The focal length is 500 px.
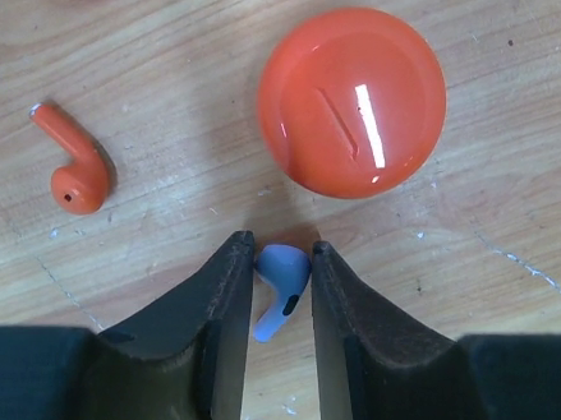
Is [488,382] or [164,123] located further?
[164,123]

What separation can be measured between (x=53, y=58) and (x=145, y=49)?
0.084 ft

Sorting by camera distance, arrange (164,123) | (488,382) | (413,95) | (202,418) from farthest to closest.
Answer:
1. (164,123)
2. (413,95)
3. (202,418)
4. (488,382)

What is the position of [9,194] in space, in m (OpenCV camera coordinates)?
(-0.080, -0.005, 0.146)

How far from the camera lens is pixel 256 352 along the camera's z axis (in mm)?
163

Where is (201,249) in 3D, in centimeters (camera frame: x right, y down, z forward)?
(-2.4, 1.2, 15.3)

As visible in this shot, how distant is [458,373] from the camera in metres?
0.033

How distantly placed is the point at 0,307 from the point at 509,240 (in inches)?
6.28

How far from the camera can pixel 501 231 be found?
15.4cm

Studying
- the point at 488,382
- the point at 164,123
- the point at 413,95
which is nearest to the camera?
the point at 488,382

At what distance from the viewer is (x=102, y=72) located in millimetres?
138

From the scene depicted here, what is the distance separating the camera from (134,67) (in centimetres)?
13.7

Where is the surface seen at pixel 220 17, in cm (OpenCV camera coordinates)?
(-1.7, -5.3, 13.5)

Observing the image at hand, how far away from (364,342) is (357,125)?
0.063m

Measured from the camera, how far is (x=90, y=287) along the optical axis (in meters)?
0.155

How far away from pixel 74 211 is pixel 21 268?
3.1 cm

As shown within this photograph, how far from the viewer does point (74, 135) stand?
0.452ft

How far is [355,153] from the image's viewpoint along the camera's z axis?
12.5 centimetres

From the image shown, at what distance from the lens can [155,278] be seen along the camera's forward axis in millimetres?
155

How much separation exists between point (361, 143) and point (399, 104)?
13 mm

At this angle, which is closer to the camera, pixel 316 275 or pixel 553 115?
pixel 316 275

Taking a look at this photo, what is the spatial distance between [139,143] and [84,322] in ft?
0.197

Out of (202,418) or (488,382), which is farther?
(202,418)
